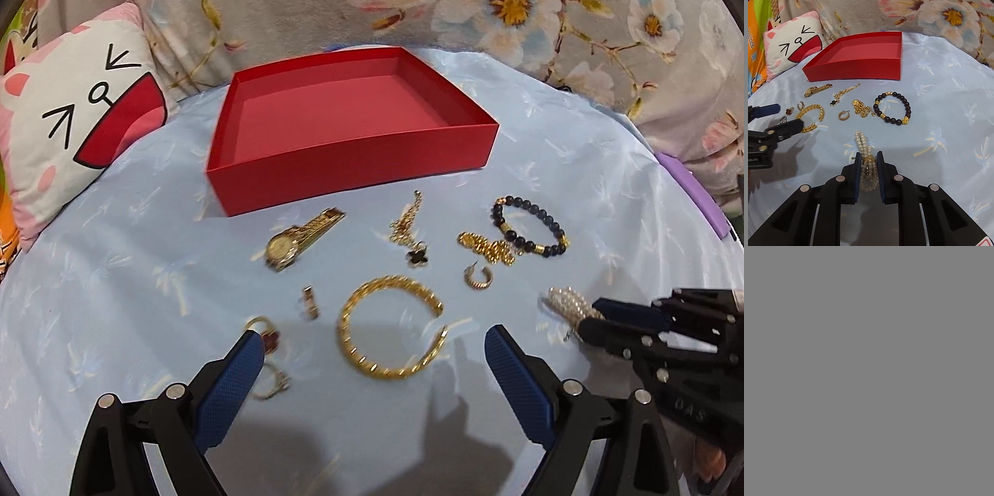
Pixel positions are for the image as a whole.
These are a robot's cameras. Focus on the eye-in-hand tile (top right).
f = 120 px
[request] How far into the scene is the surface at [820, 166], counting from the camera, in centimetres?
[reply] Approximately 12.9 cm.
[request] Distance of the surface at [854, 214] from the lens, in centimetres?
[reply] Approximately 9.2 cm.
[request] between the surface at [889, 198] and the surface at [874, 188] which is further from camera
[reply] The surface at [874, 188].
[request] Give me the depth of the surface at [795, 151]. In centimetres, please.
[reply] Approximately 14.6 cm.
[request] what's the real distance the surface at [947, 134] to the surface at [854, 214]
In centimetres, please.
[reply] Approximately 15.3 cm.
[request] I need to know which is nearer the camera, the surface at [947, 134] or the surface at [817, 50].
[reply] The surface at [947, 134].
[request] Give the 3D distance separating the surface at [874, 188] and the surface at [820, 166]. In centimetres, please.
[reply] Approximately 7.1 cm.
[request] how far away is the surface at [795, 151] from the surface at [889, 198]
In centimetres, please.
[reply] Approximately 15.1 cm.
